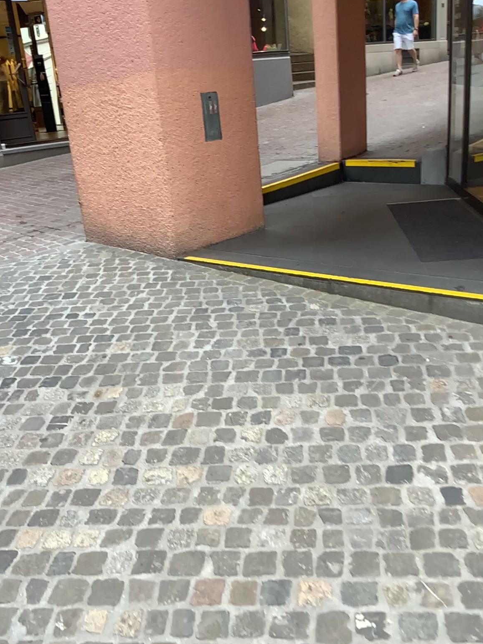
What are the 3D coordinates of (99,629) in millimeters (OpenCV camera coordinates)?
(-384, 836, 1821)

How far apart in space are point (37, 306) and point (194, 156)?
4.75 ft

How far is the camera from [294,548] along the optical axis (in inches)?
79.0

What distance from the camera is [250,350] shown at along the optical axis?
3186 mm

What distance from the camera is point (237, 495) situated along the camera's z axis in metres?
2.26

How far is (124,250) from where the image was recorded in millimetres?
4732

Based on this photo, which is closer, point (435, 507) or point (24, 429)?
point (435, 507)

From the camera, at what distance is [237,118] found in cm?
463

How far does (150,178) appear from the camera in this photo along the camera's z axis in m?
4.39

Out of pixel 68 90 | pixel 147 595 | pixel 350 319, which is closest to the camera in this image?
pixel 147 595

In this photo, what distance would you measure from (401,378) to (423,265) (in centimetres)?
113

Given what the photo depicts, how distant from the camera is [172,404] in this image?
2.83m

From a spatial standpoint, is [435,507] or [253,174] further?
[253,174]

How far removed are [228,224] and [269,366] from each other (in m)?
1.99

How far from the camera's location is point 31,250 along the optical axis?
493cm

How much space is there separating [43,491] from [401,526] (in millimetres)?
1242

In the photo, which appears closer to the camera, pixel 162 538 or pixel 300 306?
pixel 162 538

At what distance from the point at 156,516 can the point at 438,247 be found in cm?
264

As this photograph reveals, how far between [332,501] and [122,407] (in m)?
1.07

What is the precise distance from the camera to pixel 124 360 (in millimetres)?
3221

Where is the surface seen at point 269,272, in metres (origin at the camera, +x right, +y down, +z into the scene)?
(0.17, -0.30, 4.00)

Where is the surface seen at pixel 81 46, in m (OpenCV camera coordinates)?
(-1.05, -1.81, 4.40)

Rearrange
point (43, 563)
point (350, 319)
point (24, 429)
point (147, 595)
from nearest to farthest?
point (147, 595), point (43, 563), point (24, 429), point (350, 319)
